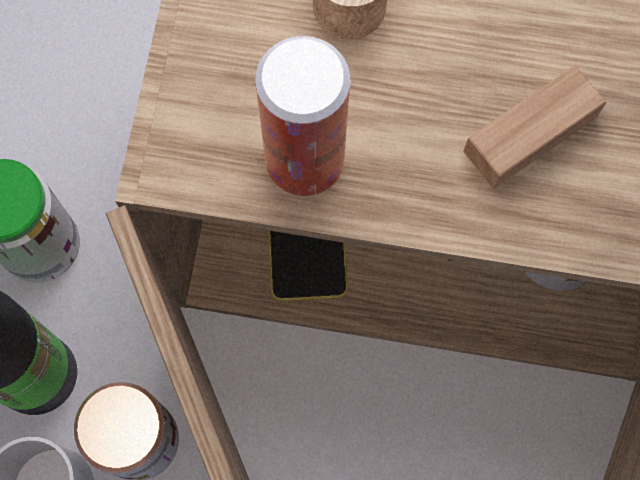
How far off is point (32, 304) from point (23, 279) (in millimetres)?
26

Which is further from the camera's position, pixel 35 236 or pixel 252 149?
pixel 35 236

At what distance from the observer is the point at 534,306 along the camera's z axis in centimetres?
100.7

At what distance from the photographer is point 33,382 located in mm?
881

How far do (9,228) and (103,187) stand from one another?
17.3cm

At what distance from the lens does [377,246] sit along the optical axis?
0.718 meters

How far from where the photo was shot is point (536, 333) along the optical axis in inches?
39.34

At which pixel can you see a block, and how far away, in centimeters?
[534,126], 70.4 centimeters

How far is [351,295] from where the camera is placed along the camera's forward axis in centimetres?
100.9

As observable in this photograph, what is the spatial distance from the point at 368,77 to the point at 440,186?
9.3 centimetres

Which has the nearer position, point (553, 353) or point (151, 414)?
point (151, 414)

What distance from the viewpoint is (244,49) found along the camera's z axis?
0.748m

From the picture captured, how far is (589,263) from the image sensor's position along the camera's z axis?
2.315 feet

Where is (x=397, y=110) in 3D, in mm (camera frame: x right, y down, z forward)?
(53, -89, 736)

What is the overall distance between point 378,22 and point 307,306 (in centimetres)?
34.0

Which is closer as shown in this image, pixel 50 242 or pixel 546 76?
pixel 546 76

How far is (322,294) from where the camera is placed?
100.0 centimetres

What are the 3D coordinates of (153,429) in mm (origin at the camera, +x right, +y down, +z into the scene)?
(-136, 155, 876)
